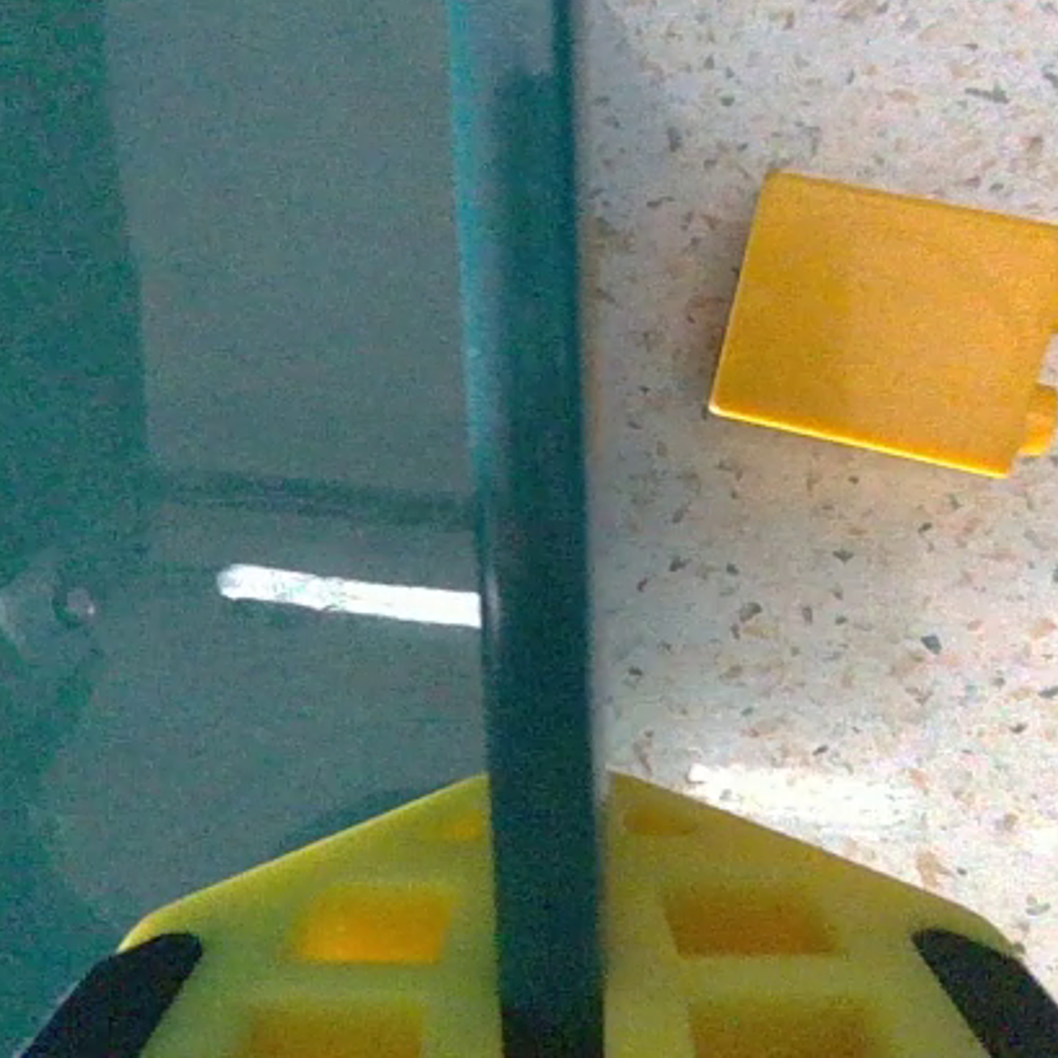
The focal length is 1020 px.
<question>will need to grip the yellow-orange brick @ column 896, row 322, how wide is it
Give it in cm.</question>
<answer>3.9</answer>
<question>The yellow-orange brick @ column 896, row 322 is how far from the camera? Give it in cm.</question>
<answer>12.6</answer>
